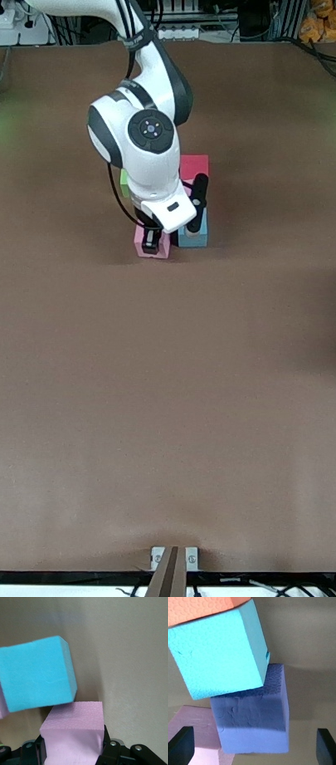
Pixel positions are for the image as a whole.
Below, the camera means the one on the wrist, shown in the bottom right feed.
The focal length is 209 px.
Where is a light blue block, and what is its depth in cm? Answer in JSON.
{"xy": [219, 651], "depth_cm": 14.8}
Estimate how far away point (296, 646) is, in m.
0.20
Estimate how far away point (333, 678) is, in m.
0.21
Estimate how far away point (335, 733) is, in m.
0.24
